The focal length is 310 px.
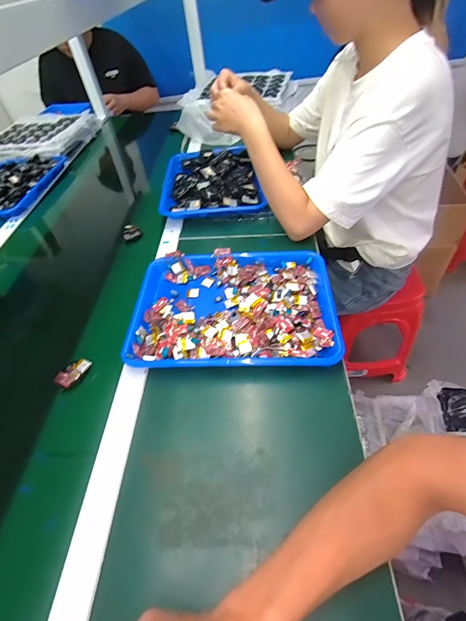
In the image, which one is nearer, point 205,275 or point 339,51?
point 205,275

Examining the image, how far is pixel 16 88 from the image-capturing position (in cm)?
166.9

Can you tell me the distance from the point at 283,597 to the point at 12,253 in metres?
1.074

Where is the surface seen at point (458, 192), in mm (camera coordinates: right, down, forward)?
(839, -440, 1166)

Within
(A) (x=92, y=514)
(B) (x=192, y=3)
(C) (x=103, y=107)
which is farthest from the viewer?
(C) (x=103, y=107)

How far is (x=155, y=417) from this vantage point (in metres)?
0.438

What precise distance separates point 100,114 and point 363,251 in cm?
119.6

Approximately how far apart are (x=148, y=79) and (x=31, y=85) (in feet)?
2.147

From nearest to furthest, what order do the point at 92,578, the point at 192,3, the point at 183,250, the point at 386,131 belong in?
1. the point at 92,578
2. the point at 386,131
3. the point at 183,250
4. the point at 192,3

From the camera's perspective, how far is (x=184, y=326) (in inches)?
19.40

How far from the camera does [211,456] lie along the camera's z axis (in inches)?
15.82

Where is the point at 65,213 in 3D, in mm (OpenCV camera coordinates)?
(-995, -574, 1861)

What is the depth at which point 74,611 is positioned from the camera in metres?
0.307

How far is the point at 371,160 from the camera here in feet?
1.816

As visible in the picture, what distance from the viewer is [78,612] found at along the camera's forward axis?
1.003ft

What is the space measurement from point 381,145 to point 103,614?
729mm

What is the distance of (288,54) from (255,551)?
1.805 m

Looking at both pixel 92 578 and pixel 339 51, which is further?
pixel 339 51

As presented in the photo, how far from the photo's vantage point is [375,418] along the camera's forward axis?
2.845ft

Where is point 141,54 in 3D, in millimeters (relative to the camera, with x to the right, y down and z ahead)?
(-435, -1213, 1483)

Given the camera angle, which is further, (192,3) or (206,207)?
(192,3)

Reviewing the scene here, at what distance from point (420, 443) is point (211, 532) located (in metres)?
0.240

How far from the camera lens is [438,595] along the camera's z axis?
75.9 cm
